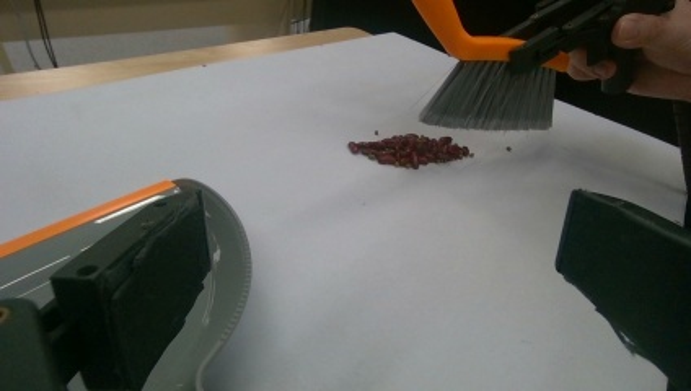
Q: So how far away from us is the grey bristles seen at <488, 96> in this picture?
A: 304 mm.
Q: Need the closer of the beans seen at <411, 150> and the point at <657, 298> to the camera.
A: The point at <657, 298>.
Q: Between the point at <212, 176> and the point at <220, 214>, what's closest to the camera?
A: The point at <220, 214>.
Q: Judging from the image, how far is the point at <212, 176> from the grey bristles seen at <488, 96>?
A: 239 mm.
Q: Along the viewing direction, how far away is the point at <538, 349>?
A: 202 mm.
